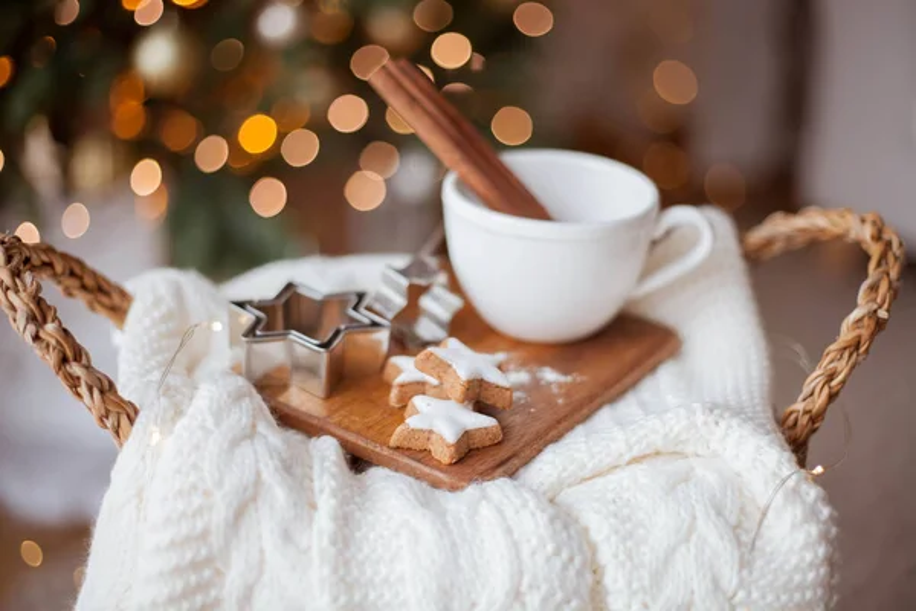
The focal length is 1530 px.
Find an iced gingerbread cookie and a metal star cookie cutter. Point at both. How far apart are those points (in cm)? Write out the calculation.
Iced gingerbread cookie: at (445, 429), depth ≈ 63.3 cm
Metal star cookie cutter: at (309, 338), depth ≈ 67.6 cm
Difference in the image plane ≈ 7.1 cm
Depth difference = 67.6 − 63.3 = 4.3 cm
Straight-line distance = √(difference in the image plane² + depth difference²) = √(7.1² + 4.3²) = 8.3 cm
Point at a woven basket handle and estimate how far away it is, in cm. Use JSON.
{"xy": [854, 324], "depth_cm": 67.9}
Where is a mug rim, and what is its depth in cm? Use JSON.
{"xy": [545, 225], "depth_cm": 69.3}
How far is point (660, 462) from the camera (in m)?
0.641
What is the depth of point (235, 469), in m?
0.597
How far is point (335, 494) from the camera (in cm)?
60.4
